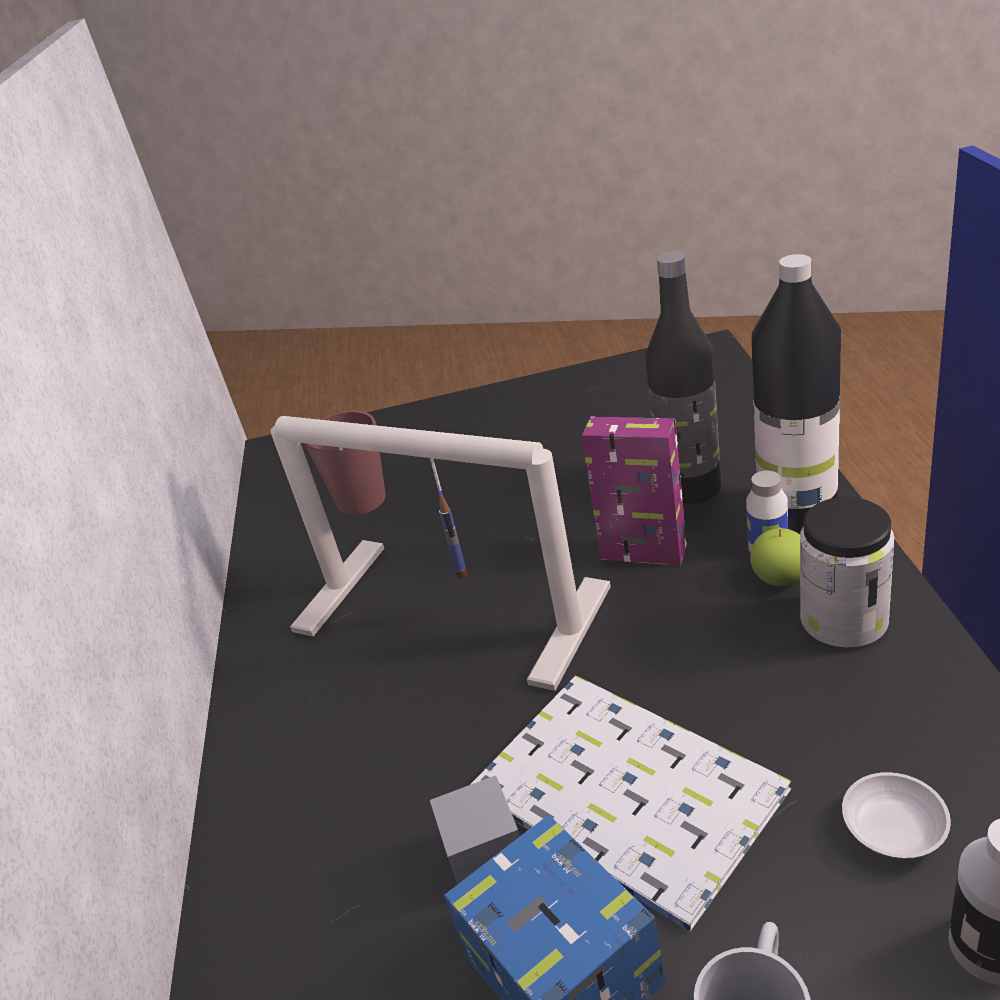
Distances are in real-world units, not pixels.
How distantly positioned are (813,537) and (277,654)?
0.589m

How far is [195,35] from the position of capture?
3375 mm

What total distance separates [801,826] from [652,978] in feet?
0.618

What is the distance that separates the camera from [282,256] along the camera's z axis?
381.4 cm

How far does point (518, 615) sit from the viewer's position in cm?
109.3

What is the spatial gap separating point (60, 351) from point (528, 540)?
55.8cm

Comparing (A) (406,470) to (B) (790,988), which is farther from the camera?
(A) (406,470)

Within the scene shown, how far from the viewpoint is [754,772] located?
861 millimetres

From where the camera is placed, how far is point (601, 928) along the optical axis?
0.687 meters

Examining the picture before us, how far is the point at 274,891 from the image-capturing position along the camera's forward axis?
33.99 inches

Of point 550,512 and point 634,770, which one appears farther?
point 550,512

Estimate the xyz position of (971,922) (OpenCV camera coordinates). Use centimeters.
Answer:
(32.0, 28.7, 67.6)

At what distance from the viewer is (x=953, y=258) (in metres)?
1.522

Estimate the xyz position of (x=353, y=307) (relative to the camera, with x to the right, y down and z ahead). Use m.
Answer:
(-0.569, -0.747, 3.861)

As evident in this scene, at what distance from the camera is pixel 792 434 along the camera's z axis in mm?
1038

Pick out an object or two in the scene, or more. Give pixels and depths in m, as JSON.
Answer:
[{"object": "jar", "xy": [846, 571], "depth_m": 0.909}]

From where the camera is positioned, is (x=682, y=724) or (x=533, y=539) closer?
(x=682, y=724)

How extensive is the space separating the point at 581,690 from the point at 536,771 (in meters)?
0.103
